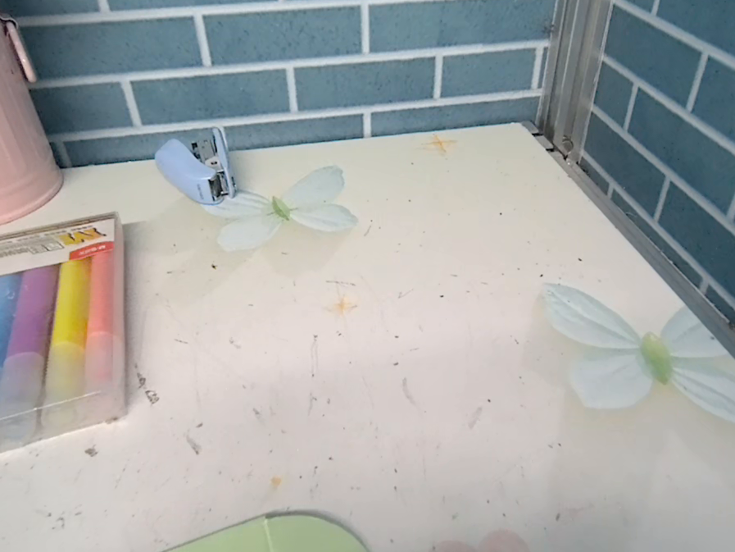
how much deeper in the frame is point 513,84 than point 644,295 about 19.4 cm
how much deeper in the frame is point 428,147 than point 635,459 about 21.7 cm
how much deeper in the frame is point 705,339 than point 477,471 about 5.3 cm
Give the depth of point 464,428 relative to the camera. about 24.4 cm
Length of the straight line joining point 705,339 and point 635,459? about 9.0 cm
